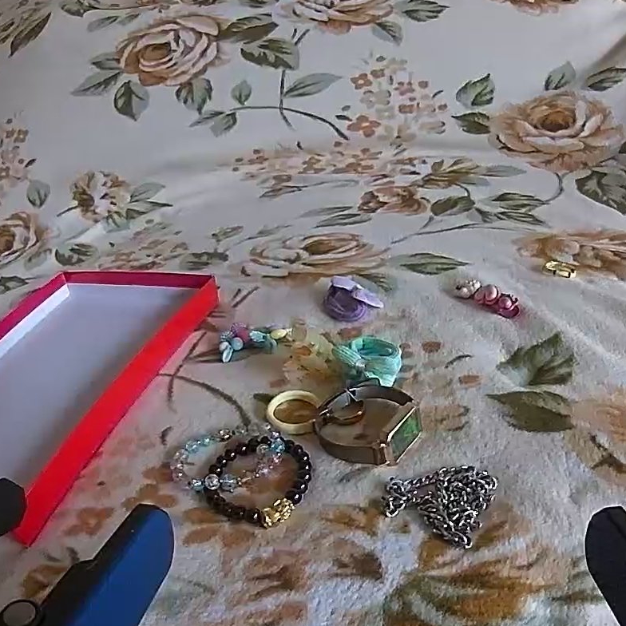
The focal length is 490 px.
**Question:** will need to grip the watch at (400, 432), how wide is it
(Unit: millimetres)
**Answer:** 65 mm

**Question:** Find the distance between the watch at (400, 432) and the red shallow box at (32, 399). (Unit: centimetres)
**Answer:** 30.8 cm

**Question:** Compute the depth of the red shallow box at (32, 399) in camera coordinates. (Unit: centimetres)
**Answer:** 33.7 cm

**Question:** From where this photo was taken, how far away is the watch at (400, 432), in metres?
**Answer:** 0.270 m

